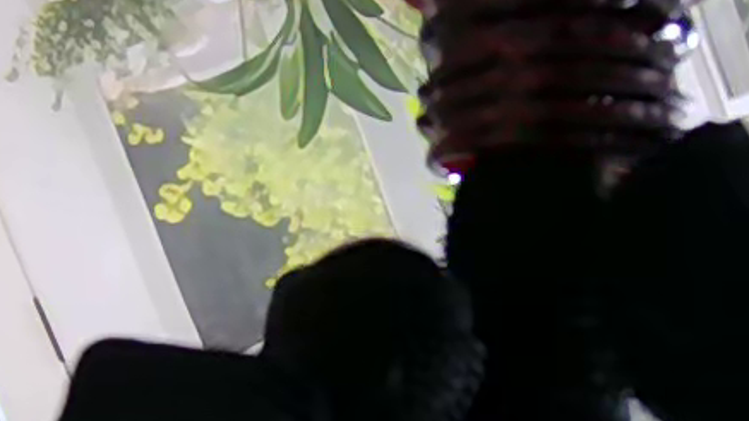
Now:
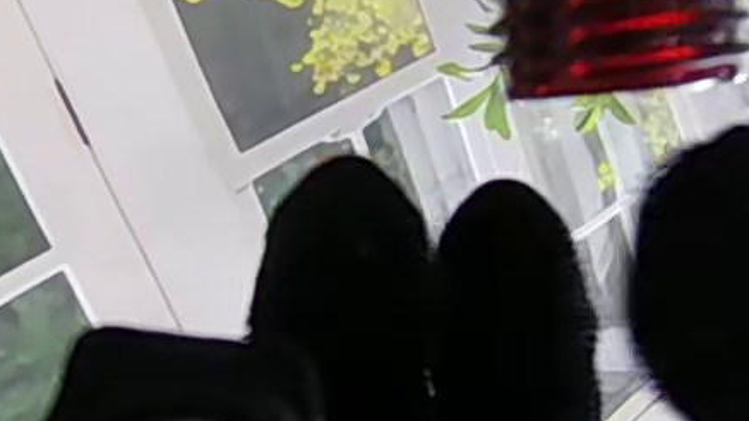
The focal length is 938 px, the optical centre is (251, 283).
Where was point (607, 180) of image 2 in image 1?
hidden
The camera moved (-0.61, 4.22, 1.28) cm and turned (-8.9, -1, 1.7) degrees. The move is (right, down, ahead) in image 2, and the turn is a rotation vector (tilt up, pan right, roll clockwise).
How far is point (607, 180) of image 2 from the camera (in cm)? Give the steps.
Match in image 1: hidden, so can't triangulate
Estimated depth ≈ 80.0 cm
